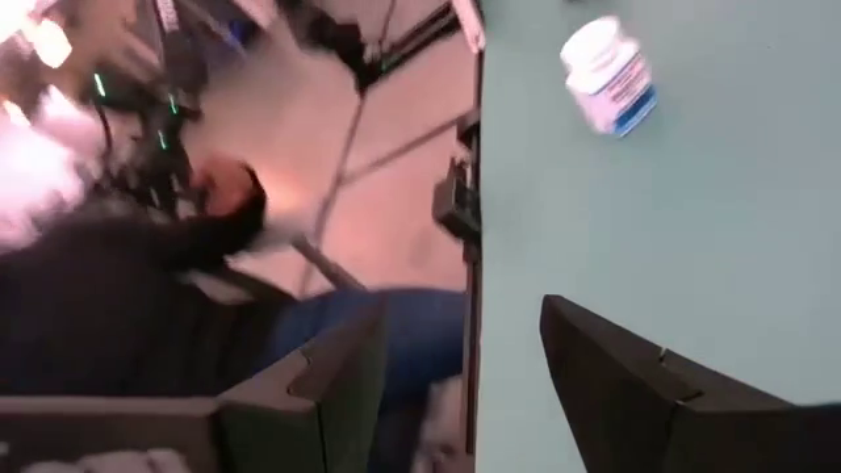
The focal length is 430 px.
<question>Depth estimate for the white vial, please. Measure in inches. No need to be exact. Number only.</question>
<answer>13</answer>
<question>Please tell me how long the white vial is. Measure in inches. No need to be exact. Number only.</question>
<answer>3</answer>
